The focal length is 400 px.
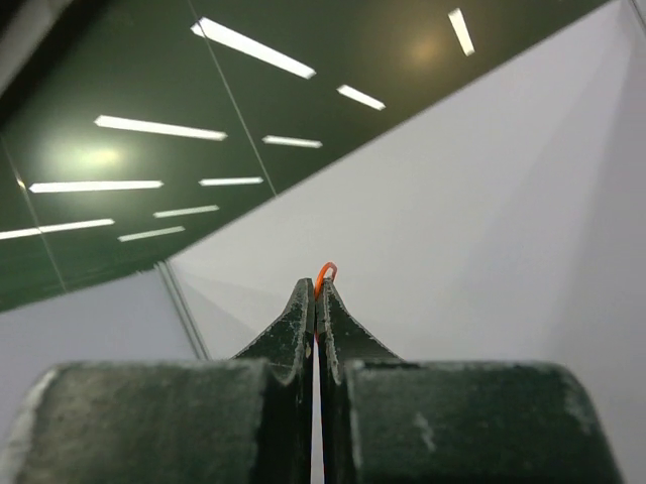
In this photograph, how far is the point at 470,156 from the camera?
2.439 feet

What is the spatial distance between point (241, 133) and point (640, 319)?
137.9 centimetres

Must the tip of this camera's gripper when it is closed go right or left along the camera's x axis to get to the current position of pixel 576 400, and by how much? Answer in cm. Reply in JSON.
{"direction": "right", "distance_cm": 2.3}

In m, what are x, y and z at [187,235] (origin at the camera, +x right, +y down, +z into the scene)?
(-0.611, -0.033, 1.797)

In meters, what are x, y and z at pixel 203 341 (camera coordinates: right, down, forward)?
(-0.342, 0.287, 1.142)

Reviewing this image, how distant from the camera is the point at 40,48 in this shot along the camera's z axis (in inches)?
83.39

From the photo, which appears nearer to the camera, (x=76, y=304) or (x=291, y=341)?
(x=291, y=341)

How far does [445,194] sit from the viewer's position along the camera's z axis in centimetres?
77.6

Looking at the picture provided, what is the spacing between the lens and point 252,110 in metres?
1.51

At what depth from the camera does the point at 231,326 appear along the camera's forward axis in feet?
3.57

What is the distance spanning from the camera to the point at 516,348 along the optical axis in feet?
2.52

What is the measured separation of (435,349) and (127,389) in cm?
87.4

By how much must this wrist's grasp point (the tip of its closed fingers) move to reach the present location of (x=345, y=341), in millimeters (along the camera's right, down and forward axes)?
(8, 4, -60)

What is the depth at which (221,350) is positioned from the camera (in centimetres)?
112.4

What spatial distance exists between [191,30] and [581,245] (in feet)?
5.45

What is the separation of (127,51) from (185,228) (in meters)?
0.88

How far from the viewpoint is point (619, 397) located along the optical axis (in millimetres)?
703

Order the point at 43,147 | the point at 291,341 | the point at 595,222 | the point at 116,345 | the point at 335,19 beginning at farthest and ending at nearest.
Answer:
the point at 43,147 > the point at 335,19 > the point at 116,345 > the point at 595,222 > the point at 291,341

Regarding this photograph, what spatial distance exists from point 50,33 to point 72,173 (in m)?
0.75

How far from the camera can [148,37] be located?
176.5 cm

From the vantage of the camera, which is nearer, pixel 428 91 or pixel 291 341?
pixel 291 341

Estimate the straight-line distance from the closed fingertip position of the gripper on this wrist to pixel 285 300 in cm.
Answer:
85.7

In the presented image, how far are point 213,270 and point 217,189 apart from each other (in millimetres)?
683

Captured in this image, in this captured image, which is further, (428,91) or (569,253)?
(428,91)

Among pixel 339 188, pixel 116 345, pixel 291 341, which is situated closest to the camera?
pixel 291 341

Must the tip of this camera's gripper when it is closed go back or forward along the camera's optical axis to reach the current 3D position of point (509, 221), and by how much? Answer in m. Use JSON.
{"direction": "forward", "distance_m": 0.584}

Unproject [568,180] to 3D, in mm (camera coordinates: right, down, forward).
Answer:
(431, -107, 680)
